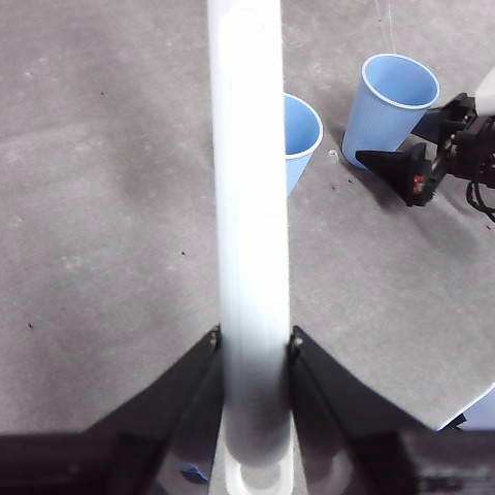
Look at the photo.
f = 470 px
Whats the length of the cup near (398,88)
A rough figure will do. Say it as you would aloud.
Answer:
Ten centimetres
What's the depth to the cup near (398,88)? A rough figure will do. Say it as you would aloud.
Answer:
Fifty-one centimetres
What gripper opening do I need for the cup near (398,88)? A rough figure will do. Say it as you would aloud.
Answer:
Seven centimetres
